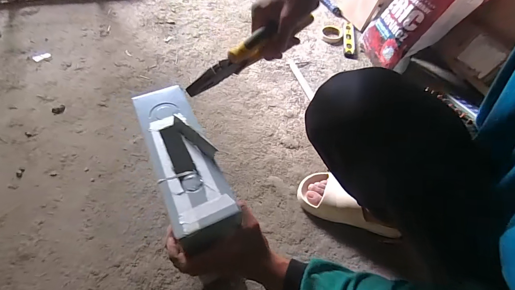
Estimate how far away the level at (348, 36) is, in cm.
108.4
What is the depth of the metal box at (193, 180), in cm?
38.6
